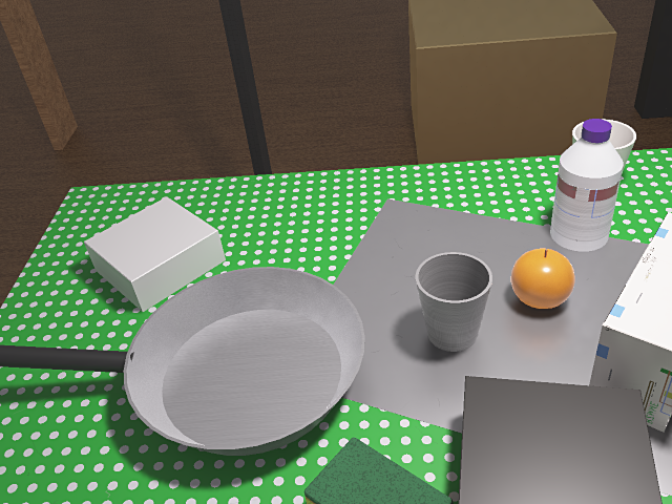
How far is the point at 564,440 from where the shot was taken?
544 mm

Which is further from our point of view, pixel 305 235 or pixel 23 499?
pixel 305 235

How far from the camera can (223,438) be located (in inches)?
25.19

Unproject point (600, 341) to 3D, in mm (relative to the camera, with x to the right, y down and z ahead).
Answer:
(229, 78, 588)

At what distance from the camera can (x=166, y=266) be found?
78.9 centimetres

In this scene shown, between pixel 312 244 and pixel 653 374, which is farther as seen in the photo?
pixel 312 244

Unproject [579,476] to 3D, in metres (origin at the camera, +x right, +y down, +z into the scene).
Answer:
(0.187, 0.172, 0.519)

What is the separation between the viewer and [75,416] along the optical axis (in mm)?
683

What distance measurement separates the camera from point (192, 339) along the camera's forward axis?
0.744m

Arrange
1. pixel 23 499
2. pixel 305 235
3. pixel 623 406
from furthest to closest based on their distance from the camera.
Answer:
pixel 305 235, pixel 23 499, pixel 623 406

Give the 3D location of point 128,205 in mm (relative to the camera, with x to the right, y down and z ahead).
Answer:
(-298, -67, 972)

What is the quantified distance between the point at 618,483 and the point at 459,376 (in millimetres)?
194

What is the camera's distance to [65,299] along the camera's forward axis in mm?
824

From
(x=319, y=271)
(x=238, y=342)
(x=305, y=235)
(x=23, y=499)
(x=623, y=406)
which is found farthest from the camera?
(x=305, y=235)

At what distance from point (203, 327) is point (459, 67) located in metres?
1.871

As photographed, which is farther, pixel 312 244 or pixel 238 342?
pixel 312 244

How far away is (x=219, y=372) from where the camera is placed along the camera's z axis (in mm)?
704

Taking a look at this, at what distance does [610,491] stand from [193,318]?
0.450 m

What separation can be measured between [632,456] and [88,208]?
772 mm

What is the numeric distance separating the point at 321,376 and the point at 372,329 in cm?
8.5

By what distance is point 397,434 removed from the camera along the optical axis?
24.81 inches

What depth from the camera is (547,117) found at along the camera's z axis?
2.489 m

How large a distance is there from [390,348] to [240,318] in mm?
174
